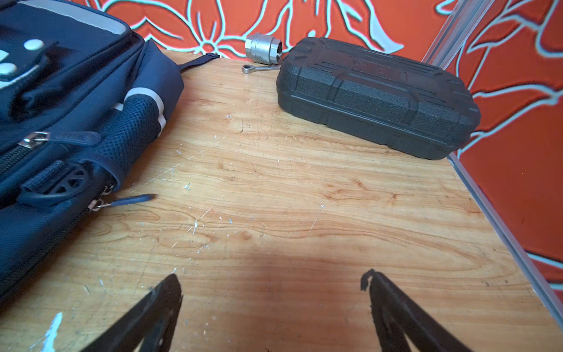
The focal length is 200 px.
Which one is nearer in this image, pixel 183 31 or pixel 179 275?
pixel 179 275

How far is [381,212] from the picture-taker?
0.208m

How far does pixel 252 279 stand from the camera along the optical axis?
15.7cm

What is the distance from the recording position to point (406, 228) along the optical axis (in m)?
0.199

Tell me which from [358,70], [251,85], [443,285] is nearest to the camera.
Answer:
[443,285]

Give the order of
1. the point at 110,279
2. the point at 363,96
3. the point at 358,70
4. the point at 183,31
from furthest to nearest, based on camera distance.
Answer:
1. the point at 183,31
2. the point at 358,70
3. the point at 363,96
4. the point at 110,279

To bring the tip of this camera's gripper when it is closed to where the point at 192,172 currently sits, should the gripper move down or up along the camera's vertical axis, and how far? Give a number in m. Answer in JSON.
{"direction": "up", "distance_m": 0.048}

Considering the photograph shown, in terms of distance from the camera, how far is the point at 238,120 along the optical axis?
10.90 inches

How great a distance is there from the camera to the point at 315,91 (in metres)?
0.250

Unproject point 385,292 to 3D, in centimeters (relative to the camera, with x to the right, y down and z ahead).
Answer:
(4.6, 4.8, 8.1)

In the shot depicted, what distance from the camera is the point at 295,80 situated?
25.2 cm

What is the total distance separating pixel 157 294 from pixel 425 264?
0.698ft

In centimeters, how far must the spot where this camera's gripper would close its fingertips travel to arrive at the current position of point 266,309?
6.9

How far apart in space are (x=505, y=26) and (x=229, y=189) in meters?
0.461

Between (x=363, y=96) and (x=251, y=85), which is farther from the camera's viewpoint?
(x=251, y=85)

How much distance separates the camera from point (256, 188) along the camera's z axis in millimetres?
210

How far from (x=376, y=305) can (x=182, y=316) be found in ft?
0.417

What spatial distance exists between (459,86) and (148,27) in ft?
1.771

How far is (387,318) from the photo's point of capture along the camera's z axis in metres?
0.081

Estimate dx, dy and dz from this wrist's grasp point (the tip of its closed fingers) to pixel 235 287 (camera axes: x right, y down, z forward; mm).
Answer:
(-30, 35, 58)

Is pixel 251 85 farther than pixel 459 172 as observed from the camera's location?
Yes

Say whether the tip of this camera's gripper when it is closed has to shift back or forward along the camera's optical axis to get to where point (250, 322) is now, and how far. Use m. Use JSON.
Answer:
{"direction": "forward", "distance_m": 0.046}

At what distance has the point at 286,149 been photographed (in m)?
0.251

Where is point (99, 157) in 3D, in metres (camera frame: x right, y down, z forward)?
(-0.139, -0.009, 0.156)

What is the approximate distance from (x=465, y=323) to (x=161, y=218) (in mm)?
263

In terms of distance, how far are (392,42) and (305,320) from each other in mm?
472

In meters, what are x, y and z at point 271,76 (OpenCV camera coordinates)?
(-0.005, -0.161, 0.364)
